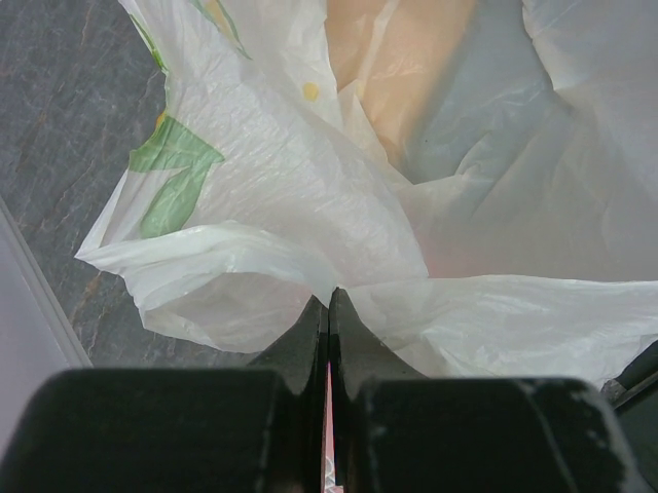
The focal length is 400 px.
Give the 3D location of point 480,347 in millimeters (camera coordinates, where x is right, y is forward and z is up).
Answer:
(52, 142, -35)

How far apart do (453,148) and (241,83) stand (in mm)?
186

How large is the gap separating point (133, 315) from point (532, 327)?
36.5cm

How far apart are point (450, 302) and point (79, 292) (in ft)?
1.334

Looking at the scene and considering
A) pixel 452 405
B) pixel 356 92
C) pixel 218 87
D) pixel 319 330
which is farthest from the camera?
pixel 356 92

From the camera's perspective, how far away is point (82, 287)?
1.352 feet

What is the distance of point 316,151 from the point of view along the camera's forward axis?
17.5 cm

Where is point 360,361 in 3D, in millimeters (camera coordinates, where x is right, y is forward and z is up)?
(5, 85, -24)

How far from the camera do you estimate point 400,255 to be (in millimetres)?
179

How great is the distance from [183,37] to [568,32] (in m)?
0.267

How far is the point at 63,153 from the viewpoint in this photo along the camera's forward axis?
43.7 cm

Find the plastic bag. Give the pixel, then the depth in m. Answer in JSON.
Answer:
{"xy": [308, 206], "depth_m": 0.173}

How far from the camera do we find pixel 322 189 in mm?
173

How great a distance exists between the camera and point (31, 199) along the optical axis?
44.8cm

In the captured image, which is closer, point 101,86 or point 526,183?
point 526,183

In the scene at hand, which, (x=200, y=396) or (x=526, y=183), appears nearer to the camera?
(x=200, y=396)

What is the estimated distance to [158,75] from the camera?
402 mm

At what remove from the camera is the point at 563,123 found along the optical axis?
28.1 cm
